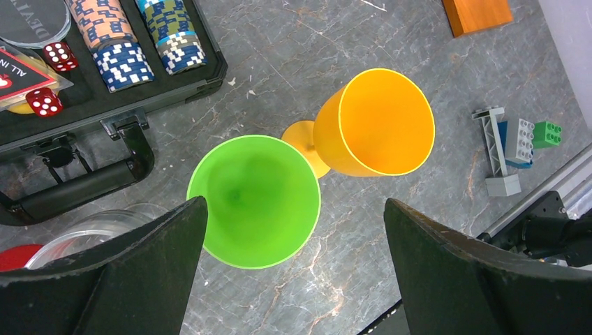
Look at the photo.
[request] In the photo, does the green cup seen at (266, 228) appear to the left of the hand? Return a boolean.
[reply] True
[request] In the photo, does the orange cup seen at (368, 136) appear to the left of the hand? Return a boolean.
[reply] False
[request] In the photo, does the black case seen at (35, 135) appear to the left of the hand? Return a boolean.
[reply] True
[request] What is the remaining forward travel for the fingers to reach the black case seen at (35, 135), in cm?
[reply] Approx. 9.4 cm.
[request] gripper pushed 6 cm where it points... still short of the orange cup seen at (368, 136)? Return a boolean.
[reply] True
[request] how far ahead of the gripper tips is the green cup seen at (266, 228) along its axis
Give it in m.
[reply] About 0.034 m, forward only.
